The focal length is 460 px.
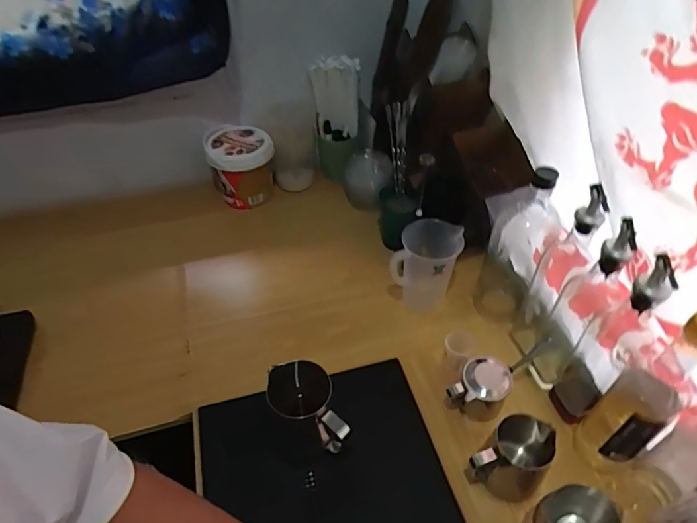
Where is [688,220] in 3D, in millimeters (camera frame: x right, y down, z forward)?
(343, -41, 464)

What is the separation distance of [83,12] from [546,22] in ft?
2.338

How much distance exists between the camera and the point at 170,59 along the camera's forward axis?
79.6cm

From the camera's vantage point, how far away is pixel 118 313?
82.5 cm

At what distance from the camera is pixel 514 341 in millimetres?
743

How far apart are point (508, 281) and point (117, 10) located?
31.62 inches

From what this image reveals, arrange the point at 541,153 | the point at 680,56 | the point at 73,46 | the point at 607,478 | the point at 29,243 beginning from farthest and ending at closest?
the point at 29,243 > the point at 73,46 > the point at 541,153 > the point at 607,478 > the point at 680,56

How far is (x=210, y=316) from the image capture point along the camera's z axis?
766 mm

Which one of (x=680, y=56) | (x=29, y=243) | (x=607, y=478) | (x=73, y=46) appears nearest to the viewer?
(x=680, y=56)

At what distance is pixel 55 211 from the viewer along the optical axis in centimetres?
89.2

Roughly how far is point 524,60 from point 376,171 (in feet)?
1.191

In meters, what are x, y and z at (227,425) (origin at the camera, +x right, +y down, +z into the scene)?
(-0.170, 0.229, 0.642)

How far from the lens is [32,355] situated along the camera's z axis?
0.728 meters

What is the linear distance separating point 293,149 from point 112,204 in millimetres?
382

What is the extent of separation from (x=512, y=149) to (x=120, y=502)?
67.7cm

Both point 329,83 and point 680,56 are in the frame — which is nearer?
point 680,56

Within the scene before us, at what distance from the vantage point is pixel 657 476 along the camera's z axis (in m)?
0.550

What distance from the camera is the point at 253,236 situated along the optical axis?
3.170ft

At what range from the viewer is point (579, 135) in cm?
63.7

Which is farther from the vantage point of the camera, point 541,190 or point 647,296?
point 541,190

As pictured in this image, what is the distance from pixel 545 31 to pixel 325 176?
54.1cm

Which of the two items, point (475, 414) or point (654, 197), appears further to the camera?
point (475, 414)

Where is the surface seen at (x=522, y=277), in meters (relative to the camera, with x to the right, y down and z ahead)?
(0.294, 0.026, 0.775)
